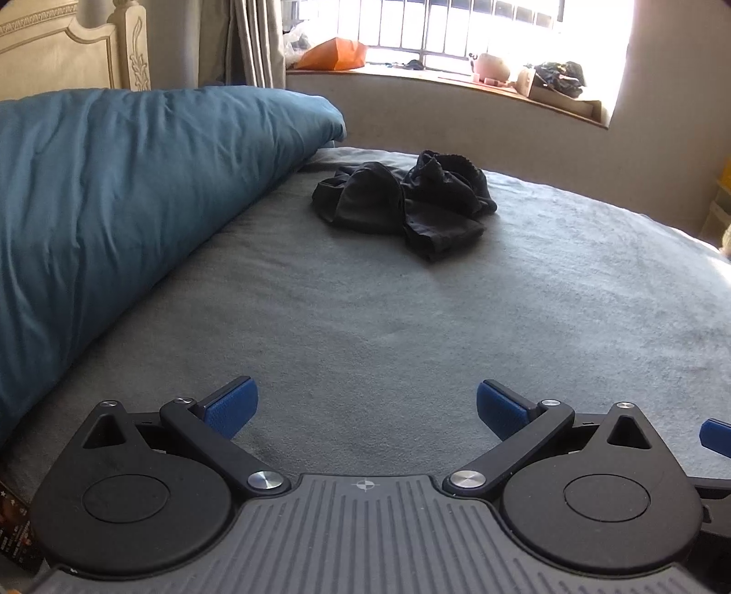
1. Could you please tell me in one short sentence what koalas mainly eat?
Koalas mainly eat eucalyptus leaves.
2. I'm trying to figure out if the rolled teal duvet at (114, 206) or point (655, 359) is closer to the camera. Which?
the rolled teal duvet at (114, 206)
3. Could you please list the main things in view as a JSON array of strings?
["bed", "bed cover", "bedding roll", "garment", "headboard", "curtain", "window", "windowsill", "gripper"]
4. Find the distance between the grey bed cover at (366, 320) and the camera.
roughly 35.5 cm
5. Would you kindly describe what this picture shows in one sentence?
A dark crumpled garment lies on a grey-covered bed beside a roll of blue bedding, with a bright barred window behind and a gripper in the foreground.
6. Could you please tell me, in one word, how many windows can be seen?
One
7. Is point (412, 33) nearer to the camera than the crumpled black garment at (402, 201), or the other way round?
the crumpled black garment at (402, 201)
